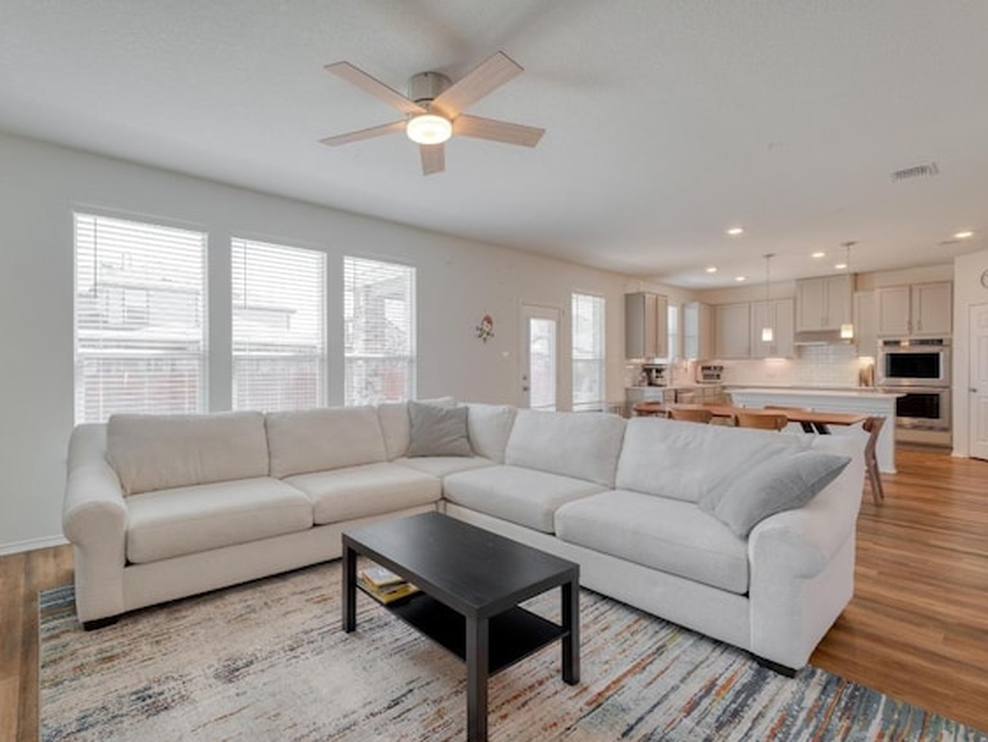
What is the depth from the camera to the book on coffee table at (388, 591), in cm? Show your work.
Edge pixels: (357, 580), (419, 591)
Physical span across the line of sight ≈ 26.8 cm
Apparent span = √((419 - 357)² + (591 - 580)²) = 63 px
Focal length ≈ 510 px
Depth = focal length × physical span / apparent span = 510 × 26.8 / 63 = 217.0 cm
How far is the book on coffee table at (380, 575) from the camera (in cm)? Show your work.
Edge pixels: (359, 571), (406, 582)
Physical span across the line of sight ≈ 21.2 cm
Apparent span = √((406 - 359)² + (582 - 571)²) = 48 px
Depth = focal length × physical span / apparent span = 510 × 21.2 / 48 = 225.2 cm
